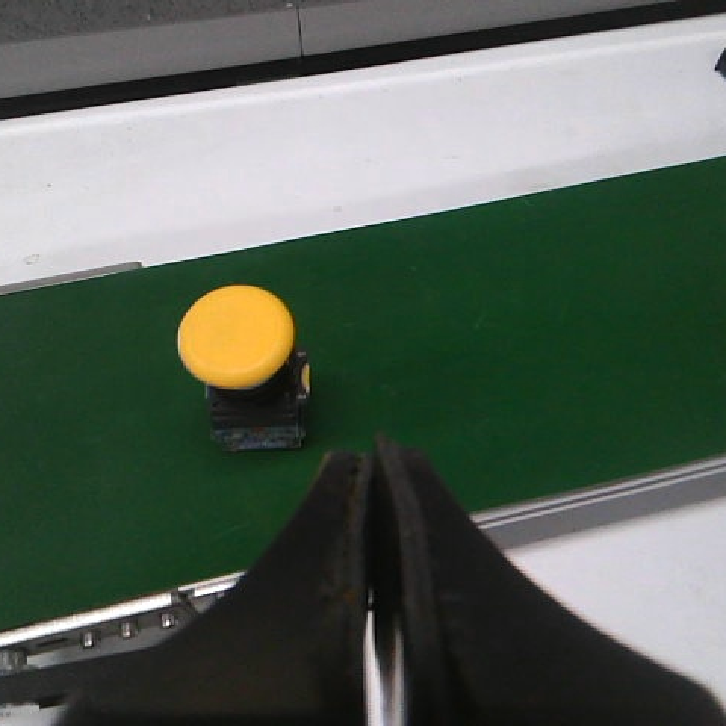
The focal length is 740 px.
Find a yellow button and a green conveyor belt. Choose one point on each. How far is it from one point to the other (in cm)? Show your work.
Yellow button: pixel (238, 328), depth ~ 24.6 cm
Green conveyor belt: pixel (590, 333), depth ~ 32.7 cm
Difference in the image plane ~ 14.1 cm
Depth difference = 32.7 - 24.6 = 8.1 cm
Distance = sqrt(difference in the image plane**2 + depth difference**2) = sqrt(14.1**2 + 8.1**2) = 16.3 cm
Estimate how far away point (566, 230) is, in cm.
35.4
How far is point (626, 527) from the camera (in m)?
0.355
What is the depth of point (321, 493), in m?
0.103
